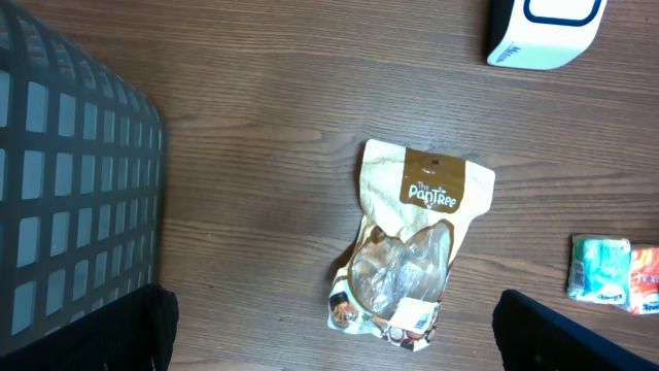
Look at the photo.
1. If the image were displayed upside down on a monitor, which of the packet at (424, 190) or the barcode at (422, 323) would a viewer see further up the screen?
the barcode
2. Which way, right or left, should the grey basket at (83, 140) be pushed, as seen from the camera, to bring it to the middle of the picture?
right
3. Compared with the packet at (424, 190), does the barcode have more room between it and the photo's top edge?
yes
